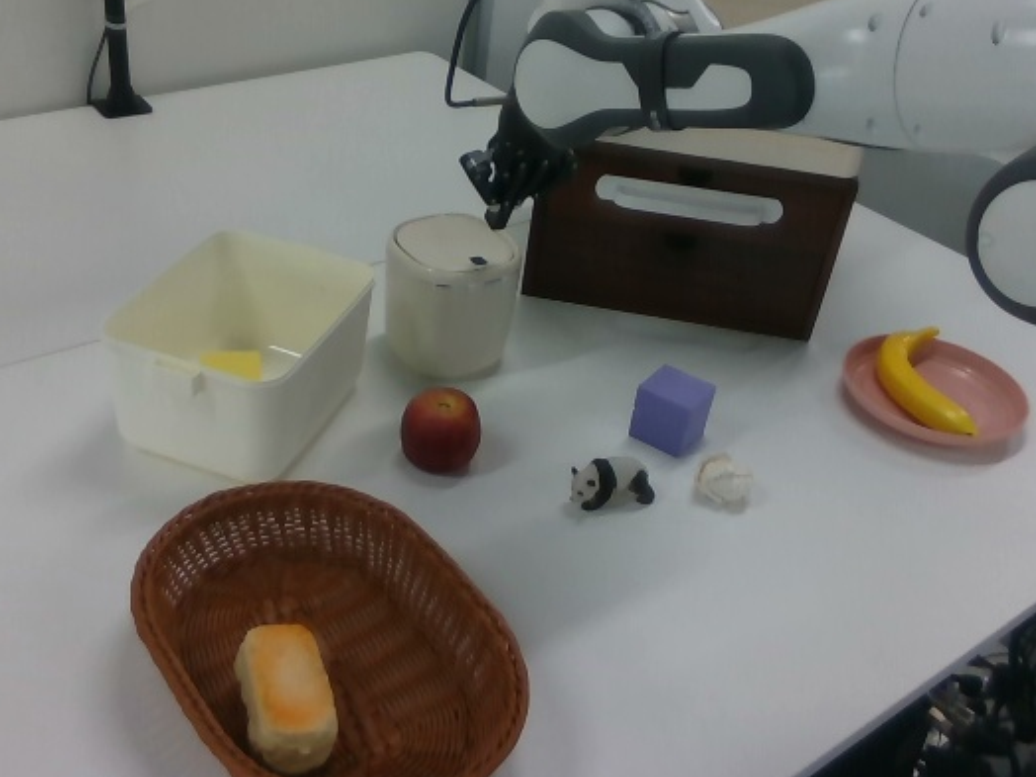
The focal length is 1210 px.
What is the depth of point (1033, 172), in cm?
62.8
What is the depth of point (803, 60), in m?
0.761
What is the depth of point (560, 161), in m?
1.170
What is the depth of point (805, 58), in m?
0.761
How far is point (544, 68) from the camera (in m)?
0.891
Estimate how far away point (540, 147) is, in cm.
109.1
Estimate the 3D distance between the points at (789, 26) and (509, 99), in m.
0.360
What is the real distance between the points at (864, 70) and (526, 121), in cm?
38.1
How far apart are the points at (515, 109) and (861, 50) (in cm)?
39.0
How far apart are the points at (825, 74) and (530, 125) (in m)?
0.358
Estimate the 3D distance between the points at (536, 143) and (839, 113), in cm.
36.4
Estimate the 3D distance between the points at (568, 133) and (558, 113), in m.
0.020
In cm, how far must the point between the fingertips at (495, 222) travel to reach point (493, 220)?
1.5
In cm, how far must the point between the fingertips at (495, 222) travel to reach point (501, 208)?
3.0
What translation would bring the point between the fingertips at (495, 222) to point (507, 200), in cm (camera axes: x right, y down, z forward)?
1.0, -1.7, -4.4
